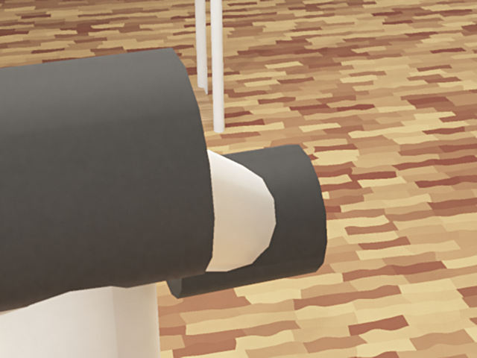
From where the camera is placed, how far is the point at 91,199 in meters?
0.316

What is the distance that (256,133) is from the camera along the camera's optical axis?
158.4 cm

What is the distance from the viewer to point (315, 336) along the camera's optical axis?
3.596 ft

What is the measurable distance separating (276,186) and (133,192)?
0.924 ft

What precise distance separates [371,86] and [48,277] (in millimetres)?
1481

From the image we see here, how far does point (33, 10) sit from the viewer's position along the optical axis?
2182 millimetres

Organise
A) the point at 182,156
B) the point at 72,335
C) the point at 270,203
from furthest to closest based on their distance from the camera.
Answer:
1. the point at 270,203
2. the point at 72,335
3. the point at 182,156

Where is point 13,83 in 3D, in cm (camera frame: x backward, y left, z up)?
(-32.7, 8.0, 3.4)

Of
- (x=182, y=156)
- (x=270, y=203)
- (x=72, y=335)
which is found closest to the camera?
(x=182, y=156)

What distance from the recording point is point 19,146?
12.25 inches

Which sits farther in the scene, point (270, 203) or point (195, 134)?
point (270, 203)

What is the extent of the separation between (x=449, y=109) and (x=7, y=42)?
3.125 feet

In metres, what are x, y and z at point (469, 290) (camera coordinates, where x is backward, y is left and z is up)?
(-1.175, -0.294, -0.142)

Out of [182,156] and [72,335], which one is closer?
[182,156]

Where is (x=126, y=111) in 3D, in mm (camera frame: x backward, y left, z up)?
(-324, 39, 24)

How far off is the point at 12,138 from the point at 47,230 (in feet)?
0.110

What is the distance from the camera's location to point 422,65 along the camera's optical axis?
6.071 ft

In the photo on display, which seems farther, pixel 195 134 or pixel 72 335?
pixel 72 335

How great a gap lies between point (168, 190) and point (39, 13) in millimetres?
1926

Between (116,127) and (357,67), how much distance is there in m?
1.562

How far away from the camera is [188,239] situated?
1.098 feet

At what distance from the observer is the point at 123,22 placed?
210.0cm

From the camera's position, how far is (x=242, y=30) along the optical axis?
6.691 feet
